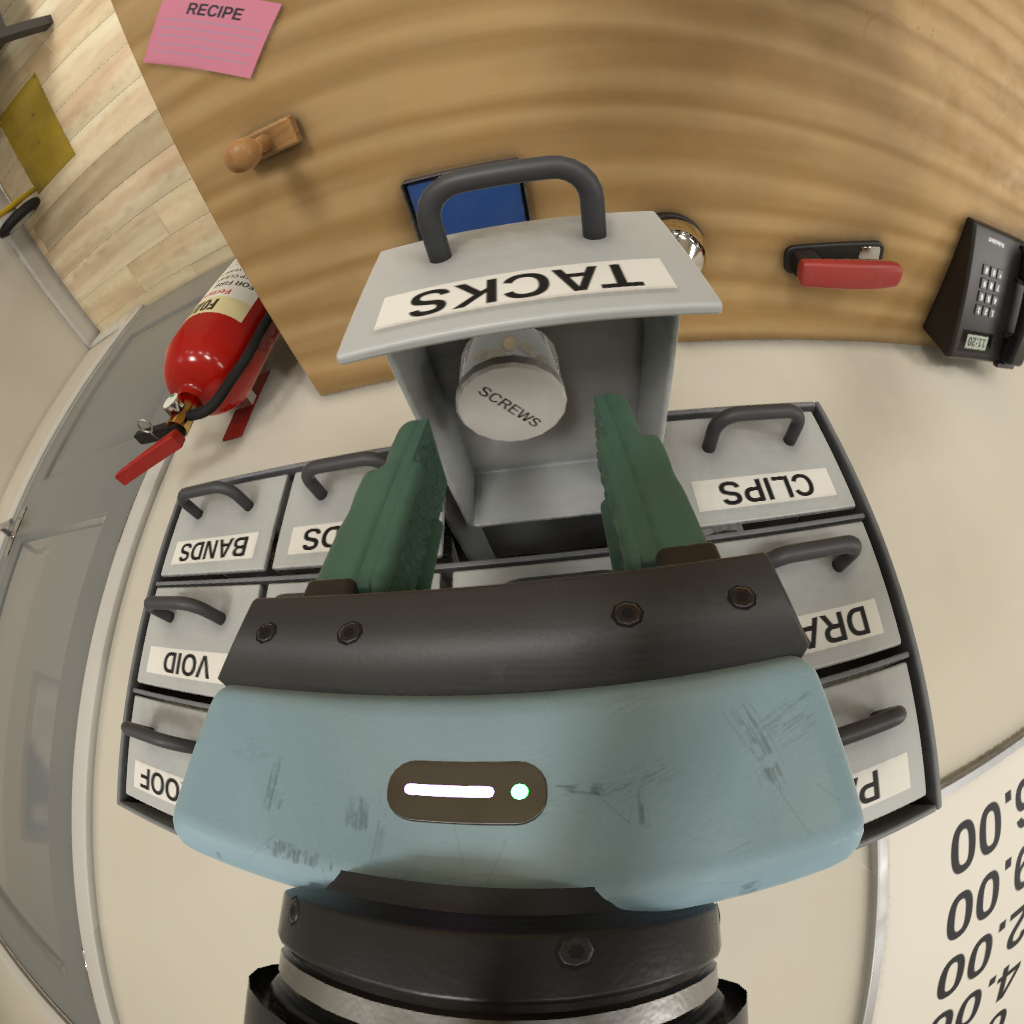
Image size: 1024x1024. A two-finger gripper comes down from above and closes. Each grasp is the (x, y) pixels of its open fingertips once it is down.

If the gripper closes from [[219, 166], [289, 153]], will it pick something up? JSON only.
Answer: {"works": true}

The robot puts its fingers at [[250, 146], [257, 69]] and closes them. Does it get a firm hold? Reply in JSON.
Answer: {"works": false, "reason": "finger_hits_object"}

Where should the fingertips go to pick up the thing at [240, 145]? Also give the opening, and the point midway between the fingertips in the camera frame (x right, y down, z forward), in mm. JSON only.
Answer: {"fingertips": [[240, 126], [264, 173]], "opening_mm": 51, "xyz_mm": [-215, -299, 233]}

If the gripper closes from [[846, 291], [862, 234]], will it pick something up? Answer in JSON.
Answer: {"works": true}

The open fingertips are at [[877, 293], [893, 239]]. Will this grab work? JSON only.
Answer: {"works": false, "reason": "off_balance"}

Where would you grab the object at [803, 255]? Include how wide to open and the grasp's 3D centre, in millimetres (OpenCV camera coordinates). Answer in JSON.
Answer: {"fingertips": [[837, 292], [840, 234]], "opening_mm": 80, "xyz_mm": [364, -275, 343]}

